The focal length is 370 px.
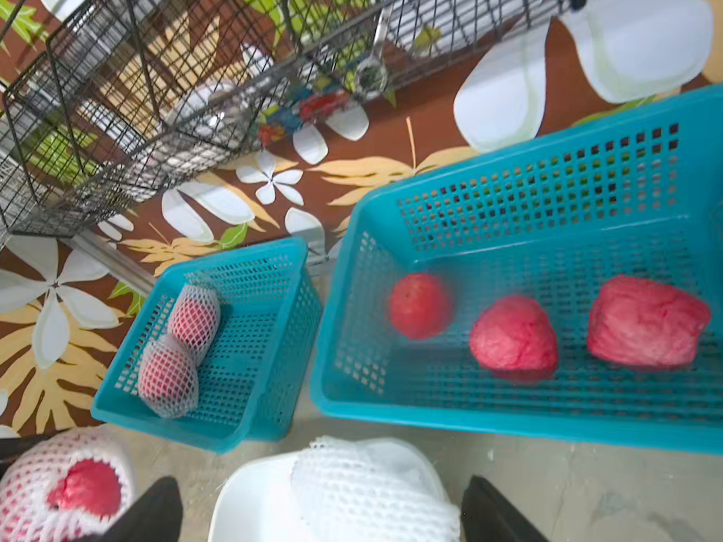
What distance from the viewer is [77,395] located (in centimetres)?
66.1

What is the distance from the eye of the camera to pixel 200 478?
47.6cm

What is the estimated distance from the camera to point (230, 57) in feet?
1.220

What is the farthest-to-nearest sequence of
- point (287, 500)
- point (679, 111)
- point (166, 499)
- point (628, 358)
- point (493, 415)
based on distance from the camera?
point (287, 500), point (679, 111), point (628, 358), point (493, 415), point (166, 499)

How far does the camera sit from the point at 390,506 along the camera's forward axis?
25.4cm

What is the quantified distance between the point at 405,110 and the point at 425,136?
37mm

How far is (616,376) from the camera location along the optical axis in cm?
33.2

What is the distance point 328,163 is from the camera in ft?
1.531

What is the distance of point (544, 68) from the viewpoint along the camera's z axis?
1.147 feet

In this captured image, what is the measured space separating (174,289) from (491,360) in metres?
0.555

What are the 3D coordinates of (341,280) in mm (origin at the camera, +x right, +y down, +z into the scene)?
(-24, 11, 404)

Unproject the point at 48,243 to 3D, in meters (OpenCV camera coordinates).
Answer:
(-0.615, -0.051, 0.654)

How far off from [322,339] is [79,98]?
1.377 feet

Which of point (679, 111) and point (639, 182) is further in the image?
point (639, 182)

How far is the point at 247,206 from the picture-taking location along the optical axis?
1.834 feet

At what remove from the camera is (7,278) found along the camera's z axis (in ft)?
1.933

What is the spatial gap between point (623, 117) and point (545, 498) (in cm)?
30.5

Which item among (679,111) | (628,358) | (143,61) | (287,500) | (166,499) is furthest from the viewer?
(287,500)

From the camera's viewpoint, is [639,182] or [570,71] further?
[639,182]

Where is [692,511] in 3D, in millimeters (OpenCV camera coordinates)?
(223, 154, 272)

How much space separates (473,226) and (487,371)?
0.160 m

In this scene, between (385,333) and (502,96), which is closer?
(502,96)

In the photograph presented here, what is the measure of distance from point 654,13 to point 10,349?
934 millimetres
